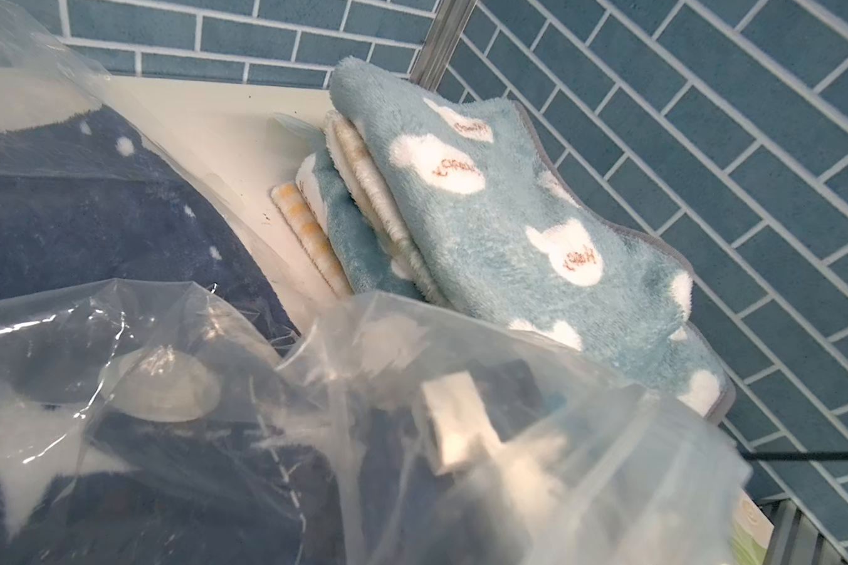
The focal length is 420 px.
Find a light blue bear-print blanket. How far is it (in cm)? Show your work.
Position in the image: (530, 264)
Opposite edges: (335, 70), (718, 419)
Span in the image = sqrt((718 - 335)^2 + (419 - 70)^2) = 518 px
Actual span: about 36.9 cm
Distance from the camera = focal length * actual span / span in the image = 420 * 36.9 / 518 = 29.9 cm
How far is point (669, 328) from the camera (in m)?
0.310
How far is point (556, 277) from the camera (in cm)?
29.7
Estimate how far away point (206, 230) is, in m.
0.293
